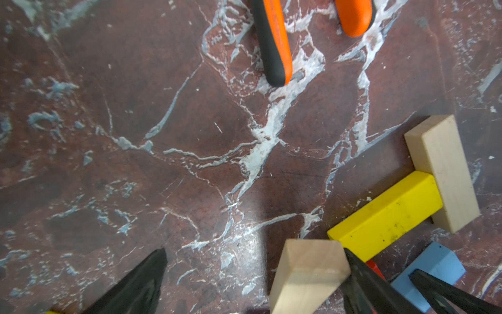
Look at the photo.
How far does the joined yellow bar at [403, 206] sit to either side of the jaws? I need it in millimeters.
118 mm right
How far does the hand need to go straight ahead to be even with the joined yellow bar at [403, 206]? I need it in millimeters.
42 mm
